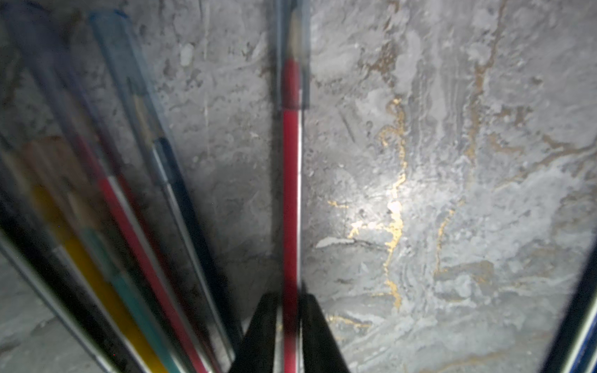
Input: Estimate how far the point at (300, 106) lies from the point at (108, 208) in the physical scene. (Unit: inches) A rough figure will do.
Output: Approx. 3 in.
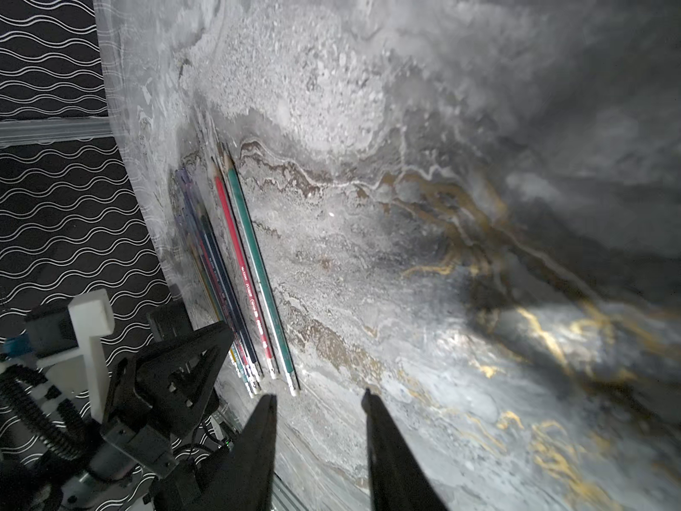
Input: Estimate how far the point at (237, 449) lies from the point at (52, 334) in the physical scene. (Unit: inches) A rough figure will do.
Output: Approx. 9 in.
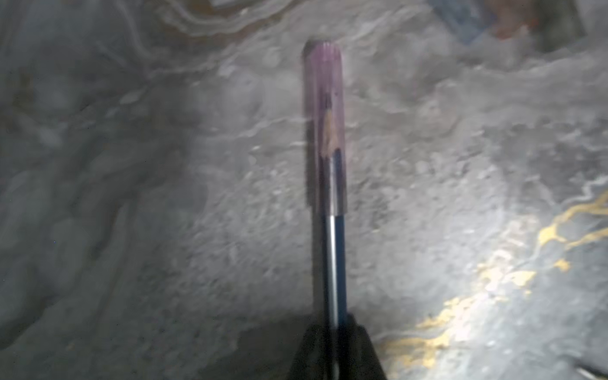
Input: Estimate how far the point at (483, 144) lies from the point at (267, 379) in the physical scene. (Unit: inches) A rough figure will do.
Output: Approx. 4 in.
